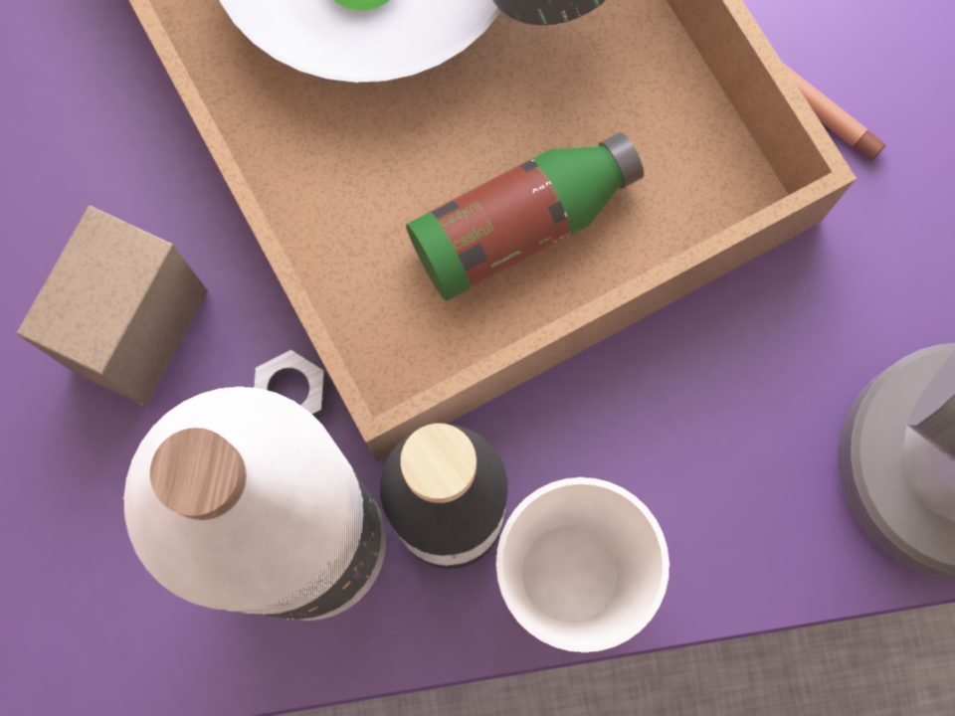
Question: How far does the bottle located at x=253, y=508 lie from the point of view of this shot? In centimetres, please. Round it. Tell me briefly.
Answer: Roughly 47 cm.

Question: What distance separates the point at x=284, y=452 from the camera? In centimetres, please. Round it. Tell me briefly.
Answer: Somewhere near 49 cm.

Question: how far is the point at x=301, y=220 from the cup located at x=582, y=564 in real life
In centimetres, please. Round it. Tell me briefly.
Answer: 26 cm or so.

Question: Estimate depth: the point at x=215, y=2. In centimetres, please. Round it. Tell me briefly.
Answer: 82 cm, roughly.

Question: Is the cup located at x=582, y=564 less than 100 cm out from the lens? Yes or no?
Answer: Yes.

